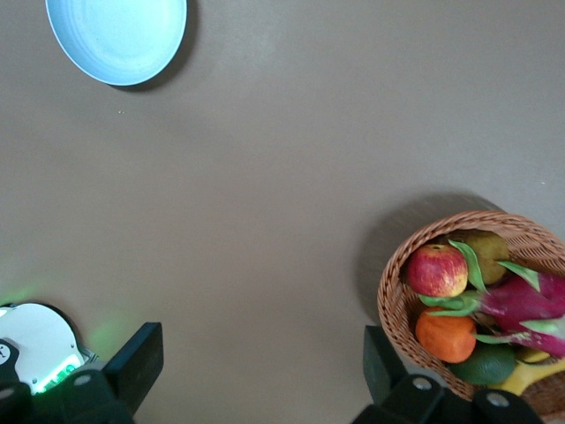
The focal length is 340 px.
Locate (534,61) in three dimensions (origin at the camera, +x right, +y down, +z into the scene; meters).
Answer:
(0.306, -0.190, 0.417)

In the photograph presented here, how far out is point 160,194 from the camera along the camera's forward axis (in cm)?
53.8

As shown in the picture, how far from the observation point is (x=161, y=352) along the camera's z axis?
0.15 m

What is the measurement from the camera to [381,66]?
444 mm

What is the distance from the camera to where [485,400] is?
0.10 meters

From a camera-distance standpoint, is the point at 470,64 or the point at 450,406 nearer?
the point at 450,406

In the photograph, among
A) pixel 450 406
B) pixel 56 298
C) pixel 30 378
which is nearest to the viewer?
pixel 450 406

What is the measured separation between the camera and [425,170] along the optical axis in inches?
18.56

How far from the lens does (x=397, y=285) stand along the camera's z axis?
495 mm

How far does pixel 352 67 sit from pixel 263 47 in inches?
4.82

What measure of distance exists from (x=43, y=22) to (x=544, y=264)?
30.00 inches

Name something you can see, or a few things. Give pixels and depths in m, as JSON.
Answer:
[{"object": "pale blue plate", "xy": [117, 36], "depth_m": 0.474}, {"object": "red apple", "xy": [437, 271], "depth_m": 0.422}]

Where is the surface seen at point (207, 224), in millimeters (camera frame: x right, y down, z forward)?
(-124, 14, 541)

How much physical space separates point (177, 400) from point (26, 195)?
459 mm

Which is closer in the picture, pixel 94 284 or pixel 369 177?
pixel 369 177

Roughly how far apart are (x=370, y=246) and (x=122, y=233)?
0.40 meters

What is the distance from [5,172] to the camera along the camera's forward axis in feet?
1.86

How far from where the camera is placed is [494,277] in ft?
1.43
